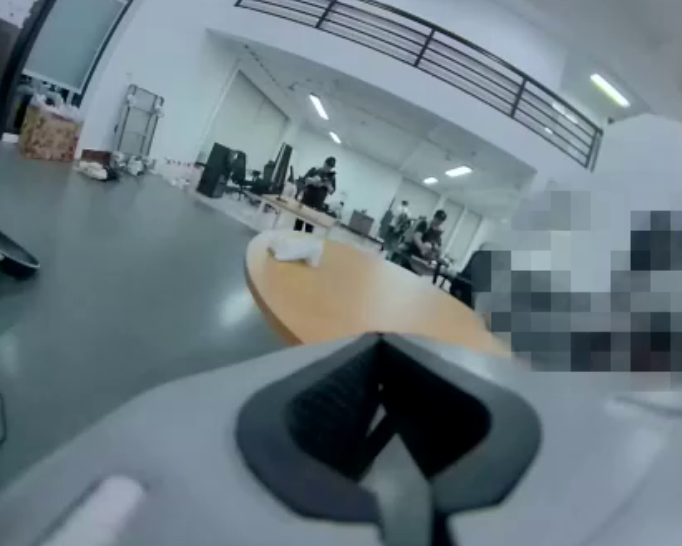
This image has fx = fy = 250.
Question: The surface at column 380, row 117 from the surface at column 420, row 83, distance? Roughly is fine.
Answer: 129 centimetres.

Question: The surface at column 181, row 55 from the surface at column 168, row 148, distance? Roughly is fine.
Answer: 129 centimetres.

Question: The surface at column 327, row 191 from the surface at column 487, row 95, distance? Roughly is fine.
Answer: 255 centimetres.

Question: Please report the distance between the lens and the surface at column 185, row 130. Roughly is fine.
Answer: 299 centimetres.

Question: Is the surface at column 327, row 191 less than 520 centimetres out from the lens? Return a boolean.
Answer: True

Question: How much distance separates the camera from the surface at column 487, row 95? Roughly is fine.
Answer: 218 centimetres.

